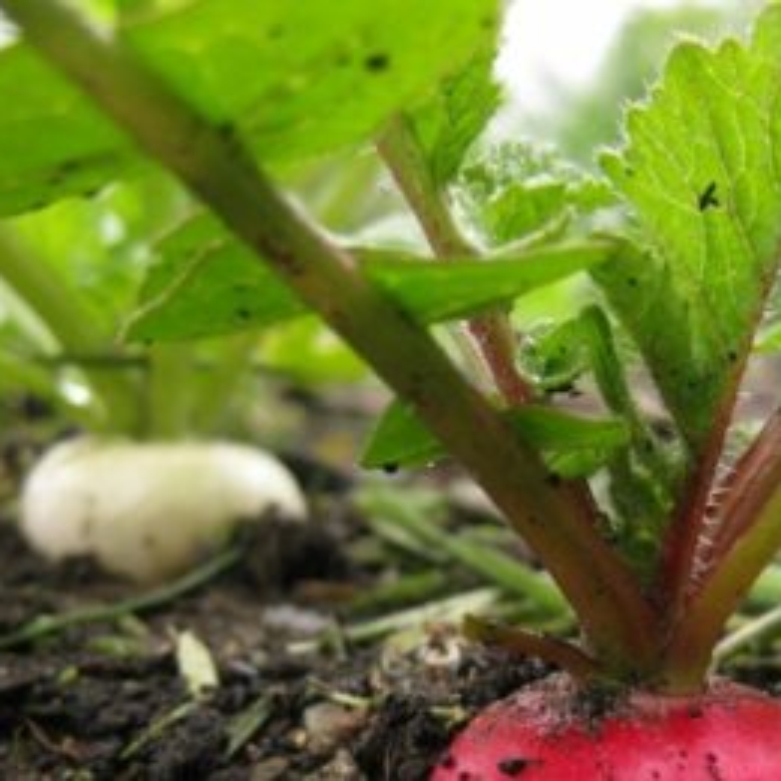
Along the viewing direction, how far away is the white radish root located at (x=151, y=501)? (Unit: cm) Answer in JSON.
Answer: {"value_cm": 24.4}
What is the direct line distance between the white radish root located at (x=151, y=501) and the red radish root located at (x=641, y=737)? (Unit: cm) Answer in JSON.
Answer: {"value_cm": 9.5}
